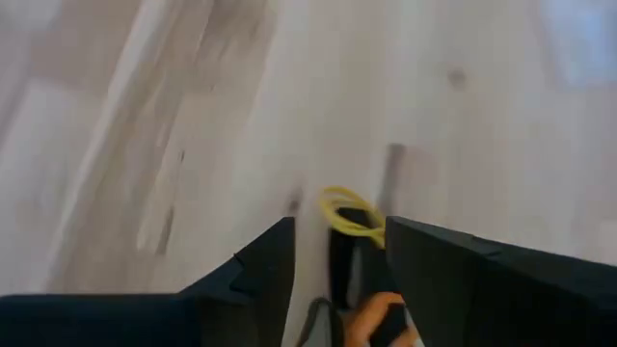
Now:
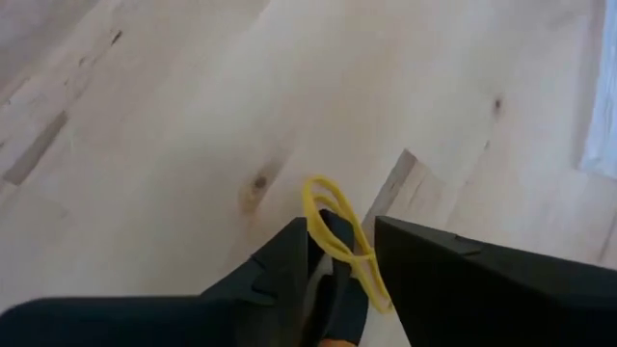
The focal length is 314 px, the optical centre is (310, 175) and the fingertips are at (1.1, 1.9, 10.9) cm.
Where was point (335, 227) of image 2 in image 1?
[350, 215]
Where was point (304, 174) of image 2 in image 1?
[319, 190]
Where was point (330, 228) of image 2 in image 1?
[348, 218]
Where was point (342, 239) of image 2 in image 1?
[359, 222]
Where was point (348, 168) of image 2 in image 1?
[349, 173]
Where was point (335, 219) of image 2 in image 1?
[350, 211]
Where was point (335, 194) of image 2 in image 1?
[345, 194]
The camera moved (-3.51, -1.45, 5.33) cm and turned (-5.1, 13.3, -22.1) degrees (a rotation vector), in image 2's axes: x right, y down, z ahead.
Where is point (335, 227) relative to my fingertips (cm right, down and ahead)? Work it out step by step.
Match in image 1: (350, 215)
Lens distortion: small
Without the rotation = (350, 215) rotated by (5.1, -13.3, 22.1) degrees = (266, 186)
Shift in x = 266 − 335 = -69 px
Pixels from centre = 266 − 310 = -44 px
Depth = (focal length × move right − pixels from centre × move ahead) / shift = (314 × (-3.51) − (-44) × 5.33) / (-69) = (-1102.14 − (-234.52)) / (-69) = -867.62 / (-69) = 12.6 cm
Right of the camera = (x − centre x) × depth / focal length = (335 − 310) × 12.6 / 314 = 1.0 cm
Down from the camera = (y − centre y) × depth / focal length = (227 − 175) × 12.6 / 314 = 2.1 cm
Offset = (right, down, depth) − fingertips = (1.0, 2.1, 12.6) − (1.1, 1.9, 10.9) = (-0.1, 0.2, 1.7) cm
Between the fingers? maybe
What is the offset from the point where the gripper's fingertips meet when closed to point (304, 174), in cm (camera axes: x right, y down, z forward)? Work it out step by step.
Match in image 1: (319, 190)
Lens distortion: small
Without the rotation = (319, 190) rotated by (5.1, -13.3, 22.1) degrees = (246, 151)
Shift in x = 246 − 304 = -58 px
Pixels from centre = 246 − 310 = -64 px
Depth = (focal length × move right − pixels from centre × move ahead) / shift = (314 × (-3.51) − (-64) × 5.33) / (-58) = (-1102.14 − (-341.12)) / (-58) = -761.02 / (-58) = 13.1 cm
Right of the camera = (x − centre x) × depth / focal length = (304 − 310) × 13.1 / 314 = -0.3 cm
Down from the camera = (y − centre y) × depth / focal length = (174 − 175) × 13.1 / 314 = 0.0 cm
Offset = (right, down, depth) − fingertips = (-0.3, 0.0, 13.1) − (1.1, 1.9, 10.9) = (-1.4, -1.9, 2.2) cm
Between the fingers? no
